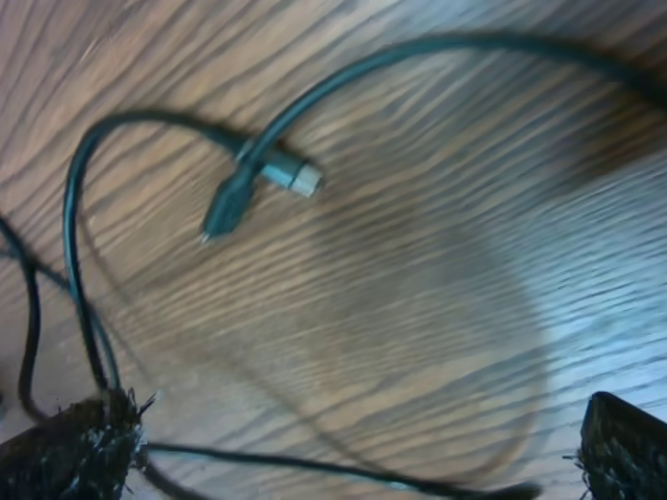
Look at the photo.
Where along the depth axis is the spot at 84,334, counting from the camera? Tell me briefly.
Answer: Depth: 10.0 inches.
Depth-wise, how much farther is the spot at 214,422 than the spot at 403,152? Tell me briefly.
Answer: 4.7 inches.
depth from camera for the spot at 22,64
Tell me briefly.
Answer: Around 7.1 inches.
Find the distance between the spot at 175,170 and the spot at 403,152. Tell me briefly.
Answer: Looks like 3.6 inches.
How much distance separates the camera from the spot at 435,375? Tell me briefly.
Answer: Roughly 6.9 inches from the viewpoint.
